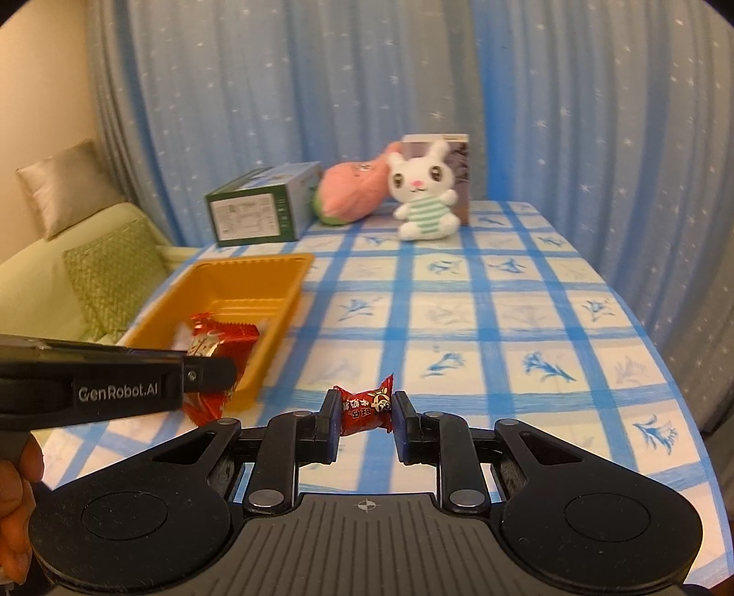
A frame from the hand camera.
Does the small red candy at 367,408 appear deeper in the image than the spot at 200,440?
yes

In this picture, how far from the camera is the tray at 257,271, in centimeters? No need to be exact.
around 51 cm

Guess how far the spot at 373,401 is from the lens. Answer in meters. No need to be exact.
around 0.14 m

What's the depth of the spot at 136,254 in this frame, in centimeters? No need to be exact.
around 113 cm

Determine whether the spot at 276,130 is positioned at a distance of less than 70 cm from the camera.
no

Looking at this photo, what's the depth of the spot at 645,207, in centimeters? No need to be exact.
around 65 cm

